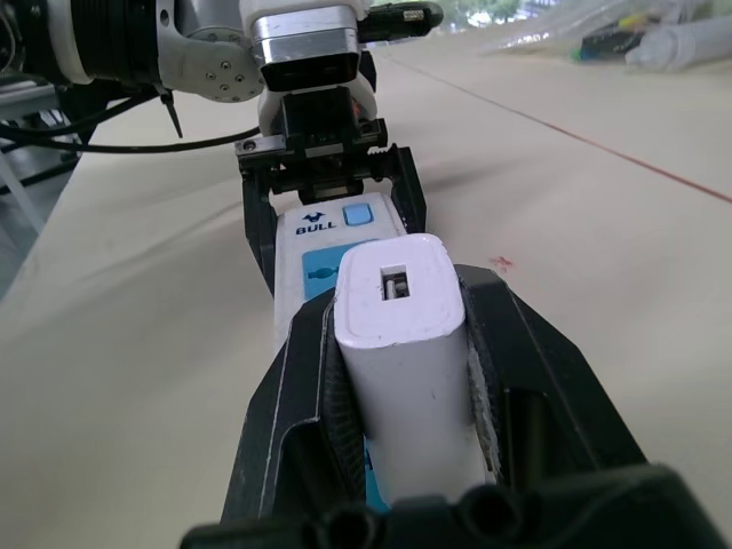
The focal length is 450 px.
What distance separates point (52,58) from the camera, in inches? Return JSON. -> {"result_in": 8.9}
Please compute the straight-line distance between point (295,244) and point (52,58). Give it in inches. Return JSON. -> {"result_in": 6.6}
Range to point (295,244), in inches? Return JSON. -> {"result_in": 7.3}
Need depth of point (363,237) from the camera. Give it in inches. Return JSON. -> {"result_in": 7.2}
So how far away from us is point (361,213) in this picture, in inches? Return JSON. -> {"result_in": 7.8}
